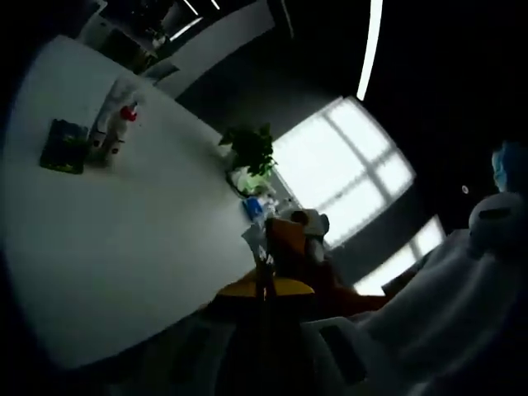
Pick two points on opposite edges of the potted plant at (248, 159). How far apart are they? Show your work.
Actual size ≈ 44.3 cm
Edges: (242, 126), (254, 190)
Apparent size = √((254 − 242)² + (190 − 126)²) = 65 px
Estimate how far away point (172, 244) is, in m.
0.348
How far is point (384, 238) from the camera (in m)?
2.066
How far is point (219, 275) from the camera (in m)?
0.417
